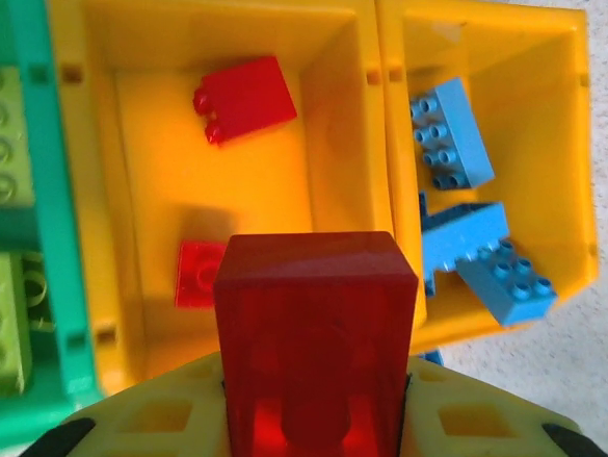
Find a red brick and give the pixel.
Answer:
(313,333)

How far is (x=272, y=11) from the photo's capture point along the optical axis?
157 millimetres

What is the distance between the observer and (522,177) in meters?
0.24

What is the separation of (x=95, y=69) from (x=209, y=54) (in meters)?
0.06

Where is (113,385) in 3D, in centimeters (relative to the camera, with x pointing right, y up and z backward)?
(-6.7, -5.5, -14.2)

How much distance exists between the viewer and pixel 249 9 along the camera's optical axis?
154 mm

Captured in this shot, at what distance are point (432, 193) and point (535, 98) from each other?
0.08 m

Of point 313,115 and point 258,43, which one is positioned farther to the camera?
point 313,115

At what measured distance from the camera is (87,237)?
0.14 meters

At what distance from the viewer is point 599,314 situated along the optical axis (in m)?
0.32

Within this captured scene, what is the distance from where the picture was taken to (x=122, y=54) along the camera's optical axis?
183 mm

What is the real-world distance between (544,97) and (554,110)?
0.01 m

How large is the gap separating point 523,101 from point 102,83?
219 mm

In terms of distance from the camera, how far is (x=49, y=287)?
0.14 m

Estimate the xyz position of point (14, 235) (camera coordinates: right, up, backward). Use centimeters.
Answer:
(-14.0, -0.4, -19.6)

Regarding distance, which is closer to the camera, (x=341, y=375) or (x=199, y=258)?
(x=341, y=375)

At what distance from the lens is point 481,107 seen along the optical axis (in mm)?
262

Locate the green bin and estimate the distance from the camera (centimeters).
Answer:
(61, 292), 13.6 centimeters

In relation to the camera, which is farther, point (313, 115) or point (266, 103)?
point (313, 115)
